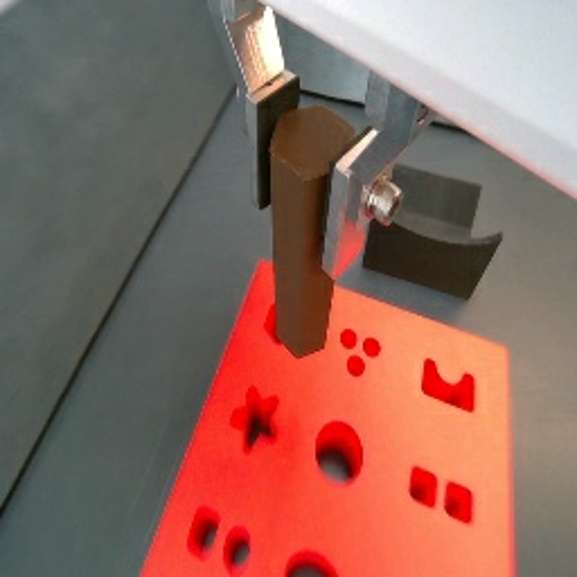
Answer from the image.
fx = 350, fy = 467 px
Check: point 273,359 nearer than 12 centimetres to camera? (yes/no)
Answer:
no
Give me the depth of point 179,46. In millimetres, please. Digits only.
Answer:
461
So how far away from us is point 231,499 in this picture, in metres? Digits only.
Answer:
0.250
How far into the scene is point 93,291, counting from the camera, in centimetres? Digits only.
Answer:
36.2
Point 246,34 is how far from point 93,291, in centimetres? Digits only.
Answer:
31.1
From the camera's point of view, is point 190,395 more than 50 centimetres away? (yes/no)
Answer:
no
